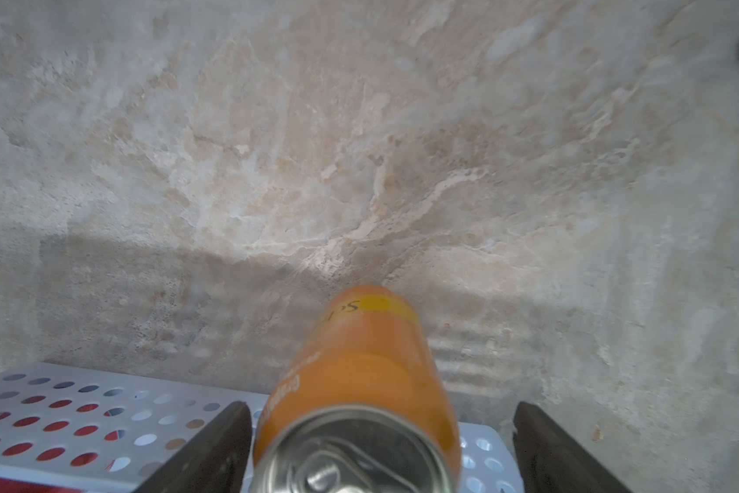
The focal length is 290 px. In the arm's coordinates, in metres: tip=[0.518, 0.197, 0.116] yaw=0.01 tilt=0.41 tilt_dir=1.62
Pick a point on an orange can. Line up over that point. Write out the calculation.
Orange can: pixel (356, 380)
Where the gripper would land: (383, 416)
Gap right in the picture ≈ -0.008 m
Gap up in the picture ≈ 0.016 m
Picture right, in the arm's axes = (cos(yaw), sin(yaw)) = (cos(0.01), sin(0.01)) = (1.000, 0.010)
Picture up, in the arm's axes = (-sin(yaw), cos(yaw)) = (-0.010, 1.000)
Move = gap right × picture right + gap up × picture up = -0.008 × (1.000, 0.010) + 0.016 × (-0.010, 1.000) = (-0.008, 0.016) m
New position = tip + move = (0.518, 0.197) + (-0.008, 0.016) = (0.510, 0.213) m
Length of the move = √((-0.008)² + 0.016²) = 0.018 m
Lined up before the move (within 0.02 m)? 0.018 < 0.02, so yes
